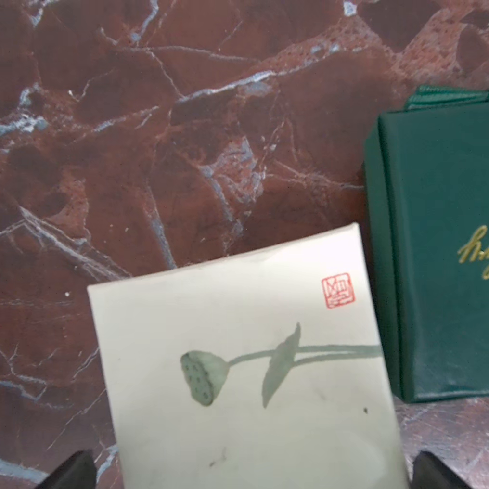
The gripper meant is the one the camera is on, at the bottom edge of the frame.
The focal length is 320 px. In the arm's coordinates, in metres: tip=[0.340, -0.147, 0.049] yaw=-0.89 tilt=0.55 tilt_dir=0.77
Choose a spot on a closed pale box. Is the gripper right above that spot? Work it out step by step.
Closed pale box: pixel (245, 359)
Going straight down, the gripper lands at: (255, 471)
Offset right in the image ≈ -0.003 m
Offset up in the image ≈ 0.031 m
Image right, in the arm's axes = (cos(yaw), sin(yaw)) = (cos(-0.89), sin(-0.89)) = (0.629, -0.777)
Image up, in the arm's axes = (-sin(yaw), cos(yaw)) = (0.777, 0.629)
Move = offset right × image right + offset up × image up = -0.003 × (0.629, -0.777) + 0.031 × (0.777, 0.629) = (0.022, 0.022) m
New position = tip + move = (0.340, -0.147) + (0.022, 0.022) = (0.362, -0.125) m
Distance to move = √(0.022² + 0.022²) = 0.031 m
Lined up (within 0.02 m)? 0.031 ≥ 0.02, so no
